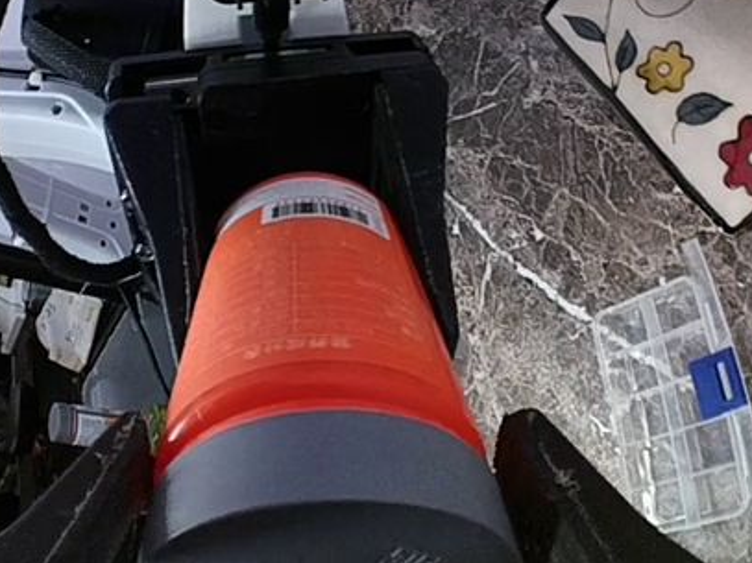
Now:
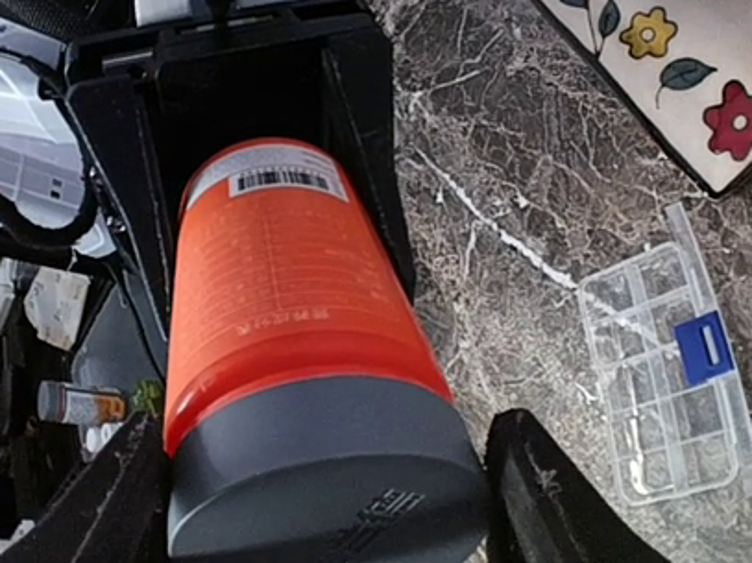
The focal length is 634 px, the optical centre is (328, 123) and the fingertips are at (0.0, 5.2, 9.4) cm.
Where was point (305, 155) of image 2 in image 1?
[348, 191]
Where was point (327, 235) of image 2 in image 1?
[360, 266]
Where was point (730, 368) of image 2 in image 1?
[744, 402]
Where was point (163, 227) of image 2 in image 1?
[190, 255]
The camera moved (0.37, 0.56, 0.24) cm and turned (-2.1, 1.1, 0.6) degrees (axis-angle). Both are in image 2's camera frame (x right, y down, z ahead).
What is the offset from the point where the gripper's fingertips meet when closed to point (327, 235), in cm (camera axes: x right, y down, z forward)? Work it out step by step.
Match in image 1: (360, 266)
Lens distortion: too large to triangulate
Depth by eye ~ 12.4 cm
Right of the camera = (x - centre x) * depth / focal length = (327 - 328) * 12.4 / 634 = 0.0 cm
Down from the camera = (y - centre y) * depth / focal length = (235 - 123) * 12.4 / 634 = 2.2 cm
From the fingertips = (right, down, depth) - fingertips = (0.0, 2.2, 12.4) - (0.0, 5.2, 9.4) = (0.0, -3.0, 3.0) cm
Would the fingertips close on that exact spot? no
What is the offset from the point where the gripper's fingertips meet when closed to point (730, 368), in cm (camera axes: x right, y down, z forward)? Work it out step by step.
Match in image 1: (744, 402)
Lens distortion: too large to triangulate
Depth by eye ~ 19.4 cm
Right of the camera ~ 15.2 cm
Down from the camera ~ 9.3 cm
From the fingertips = (right, down, depth) - fingertips = (15.2, 9.3, 19.4) - (0.0, 5.2, 9.4) = (15.2, 4.1, 10.0) cm
Would the fingertips close on that exact spot? no
